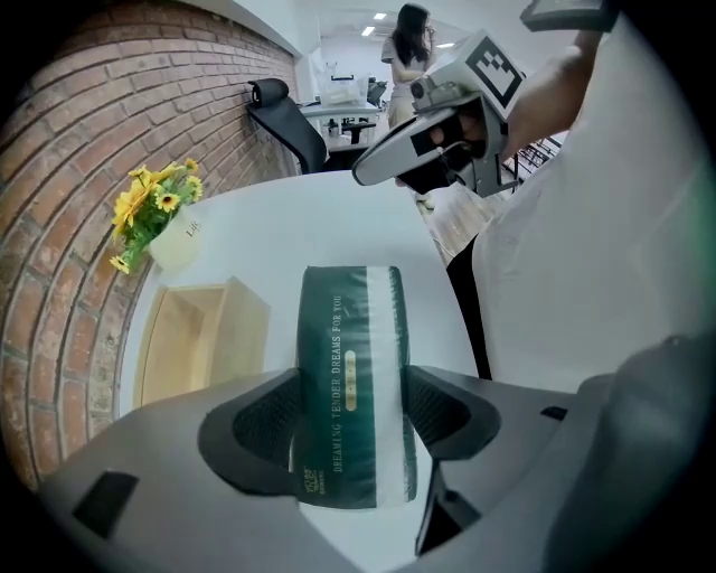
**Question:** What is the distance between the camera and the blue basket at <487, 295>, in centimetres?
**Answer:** not in view

**Question:** How far is point <207, 257> from me, looking through this camera, in centimetres?
**Answer:** about 24 cm

**Question:** Assess if point <460, 367> is at a larger distance from the camera than point <358, 144>.
**Answer:** no

